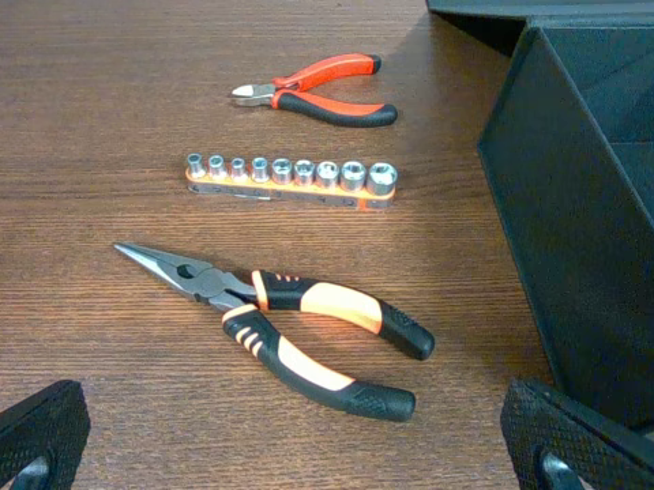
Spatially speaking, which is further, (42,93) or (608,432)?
(42,93)

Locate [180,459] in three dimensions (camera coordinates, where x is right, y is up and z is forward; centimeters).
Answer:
(-6.1, -9.0, 18.1)

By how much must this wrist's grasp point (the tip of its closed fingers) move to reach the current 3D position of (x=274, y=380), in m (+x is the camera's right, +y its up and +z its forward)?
(-0.017, -0.028, 0.107)

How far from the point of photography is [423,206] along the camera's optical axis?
26.3 cm

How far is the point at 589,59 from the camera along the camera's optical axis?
9.42 inches

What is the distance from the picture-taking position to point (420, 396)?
0.660 feet

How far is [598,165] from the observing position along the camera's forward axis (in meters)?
0.190

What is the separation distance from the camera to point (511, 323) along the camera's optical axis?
0.733ft

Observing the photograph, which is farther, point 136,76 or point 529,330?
point 136,76

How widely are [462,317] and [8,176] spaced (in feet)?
0.918

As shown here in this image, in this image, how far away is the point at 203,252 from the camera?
0.238m

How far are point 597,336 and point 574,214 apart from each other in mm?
54

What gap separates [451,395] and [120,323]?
0.161 meters

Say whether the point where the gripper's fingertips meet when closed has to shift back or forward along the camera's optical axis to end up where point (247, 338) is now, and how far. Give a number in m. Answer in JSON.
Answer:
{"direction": "forward", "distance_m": 0.102}

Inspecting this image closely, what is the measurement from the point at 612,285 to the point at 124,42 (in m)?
0.366

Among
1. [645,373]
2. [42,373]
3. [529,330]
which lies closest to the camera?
[645,373]

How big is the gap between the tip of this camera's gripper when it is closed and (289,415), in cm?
10.7

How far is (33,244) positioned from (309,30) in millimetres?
263

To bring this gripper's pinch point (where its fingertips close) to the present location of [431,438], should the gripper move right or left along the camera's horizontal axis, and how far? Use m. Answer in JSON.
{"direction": "right", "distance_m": 0.052}

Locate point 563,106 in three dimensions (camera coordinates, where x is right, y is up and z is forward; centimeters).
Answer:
(11.0, 6.5, 21.3)

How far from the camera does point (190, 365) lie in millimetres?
203

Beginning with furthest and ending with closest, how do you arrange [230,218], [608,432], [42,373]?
[230,218] → [42,373] → [608,432]

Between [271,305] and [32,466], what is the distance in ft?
0.456

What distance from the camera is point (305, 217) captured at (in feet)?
0.836

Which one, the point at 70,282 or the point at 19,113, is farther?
the point at 19,113

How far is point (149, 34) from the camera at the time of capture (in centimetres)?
35.1

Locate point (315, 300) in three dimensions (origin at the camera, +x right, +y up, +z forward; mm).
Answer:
(-6, -26, 210)
